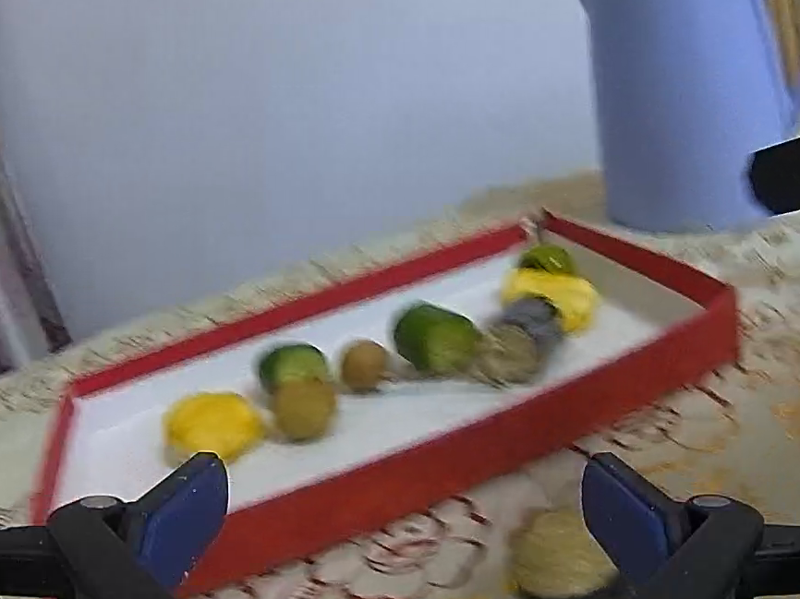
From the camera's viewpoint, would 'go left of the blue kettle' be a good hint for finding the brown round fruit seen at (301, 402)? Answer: yes
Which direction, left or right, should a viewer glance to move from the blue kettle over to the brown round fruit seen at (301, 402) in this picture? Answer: left
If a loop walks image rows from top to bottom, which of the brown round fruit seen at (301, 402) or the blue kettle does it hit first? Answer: the blue kettle
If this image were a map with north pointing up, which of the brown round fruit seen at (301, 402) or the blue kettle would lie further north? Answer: the blue kettle
